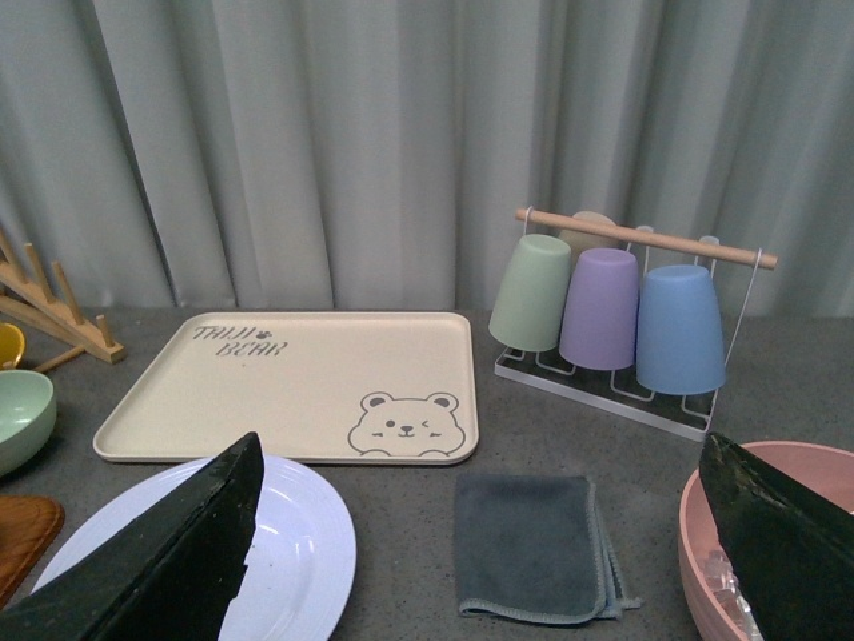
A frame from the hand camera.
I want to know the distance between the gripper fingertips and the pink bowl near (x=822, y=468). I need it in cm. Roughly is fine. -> I estimate 40cm.
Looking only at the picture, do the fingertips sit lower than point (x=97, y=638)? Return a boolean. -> False.
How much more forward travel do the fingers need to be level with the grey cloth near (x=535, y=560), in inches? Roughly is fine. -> Approx. 7in.
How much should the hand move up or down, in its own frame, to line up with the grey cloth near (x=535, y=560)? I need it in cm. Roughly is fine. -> It's 28cm down.
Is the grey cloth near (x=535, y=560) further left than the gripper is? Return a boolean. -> false
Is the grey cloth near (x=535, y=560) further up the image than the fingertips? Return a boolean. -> False.
